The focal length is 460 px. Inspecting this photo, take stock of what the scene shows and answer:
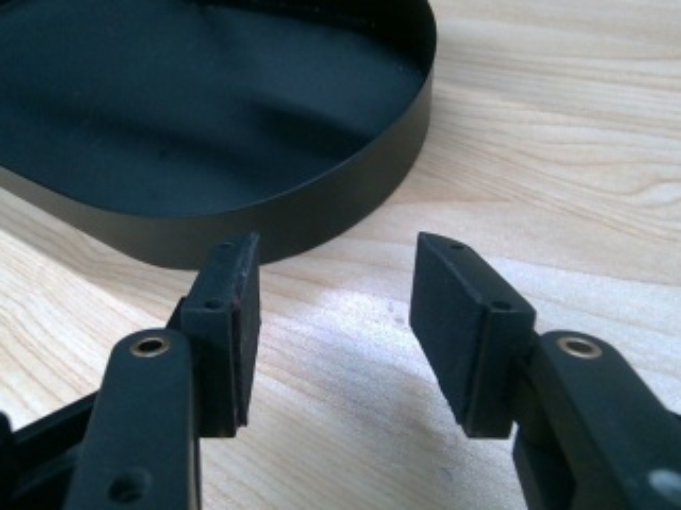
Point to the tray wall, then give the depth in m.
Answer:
(296, 226), 0.137 m

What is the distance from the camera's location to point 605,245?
143 millimetres

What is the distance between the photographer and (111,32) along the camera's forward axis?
0.239 metres

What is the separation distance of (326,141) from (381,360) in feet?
0.287

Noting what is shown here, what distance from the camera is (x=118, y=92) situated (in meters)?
0.207

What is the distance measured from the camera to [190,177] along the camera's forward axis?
172 mm

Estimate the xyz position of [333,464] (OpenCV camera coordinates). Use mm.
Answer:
(-2, 52, 115)

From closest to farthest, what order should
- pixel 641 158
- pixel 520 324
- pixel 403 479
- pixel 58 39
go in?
pixel 520 324
pixel 403 479
pixel 641 158
pixel 58 39

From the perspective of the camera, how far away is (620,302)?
0.132 m

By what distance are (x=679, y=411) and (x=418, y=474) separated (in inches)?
2.50

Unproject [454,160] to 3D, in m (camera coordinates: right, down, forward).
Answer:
(0.040, -0.033, 0.167)

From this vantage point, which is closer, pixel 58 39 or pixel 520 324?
pixel 520 324

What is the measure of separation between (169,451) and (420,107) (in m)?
0.128

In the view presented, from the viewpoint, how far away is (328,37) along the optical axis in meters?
0.210

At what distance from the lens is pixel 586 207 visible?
0.151 metres

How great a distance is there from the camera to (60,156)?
0.615 ft

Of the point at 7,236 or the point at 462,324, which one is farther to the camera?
the point at 7,236

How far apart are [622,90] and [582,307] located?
0.310 feet
